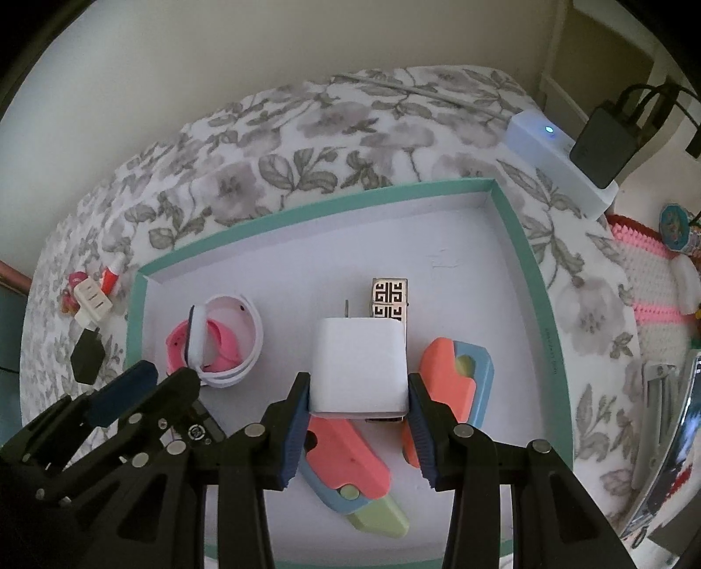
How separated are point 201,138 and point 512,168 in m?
0.366

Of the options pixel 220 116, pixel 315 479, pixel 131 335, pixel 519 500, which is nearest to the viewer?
pixel 519 500

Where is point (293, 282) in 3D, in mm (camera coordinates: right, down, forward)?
(-38, -1, 180)

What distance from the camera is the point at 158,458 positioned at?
53 millimetres

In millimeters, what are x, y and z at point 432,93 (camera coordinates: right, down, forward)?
(89, -218, 239)

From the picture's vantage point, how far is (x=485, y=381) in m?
0.121

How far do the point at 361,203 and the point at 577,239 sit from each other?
174 mm

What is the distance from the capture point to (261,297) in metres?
0.180

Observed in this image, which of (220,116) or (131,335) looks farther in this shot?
(220,116)

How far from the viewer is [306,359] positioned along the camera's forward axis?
0.160 metres

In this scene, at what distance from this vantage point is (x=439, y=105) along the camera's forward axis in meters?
0.229

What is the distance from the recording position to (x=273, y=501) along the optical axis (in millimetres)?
129

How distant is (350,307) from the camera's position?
0.167 metres

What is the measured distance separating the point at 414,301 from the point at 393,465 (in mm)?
100

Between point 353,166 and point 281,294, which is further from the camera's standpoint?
point 353,166

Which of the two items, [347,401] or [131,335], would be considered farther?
[131,335]

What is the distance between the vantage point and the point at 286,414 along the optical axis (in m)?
0.085

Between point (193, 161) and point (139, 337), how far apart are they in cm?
21.7

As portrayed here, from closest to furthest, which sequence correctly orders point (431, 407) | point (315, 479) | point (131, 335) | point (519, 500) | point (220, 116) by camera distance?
1. point (519, 500)
2. point (431, 407)
3. point (315, 479)
4. point (131, 335)
5. point (220, 116)

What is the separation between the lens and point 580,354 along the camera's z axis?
129 mm

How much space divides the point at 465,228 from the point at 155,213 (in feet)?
1.033

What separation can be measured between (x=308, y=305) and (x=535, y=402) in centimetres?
15.9

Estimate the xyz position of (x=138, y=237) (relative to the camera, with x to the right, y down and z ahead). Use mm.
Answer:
(-249, -62, 243)
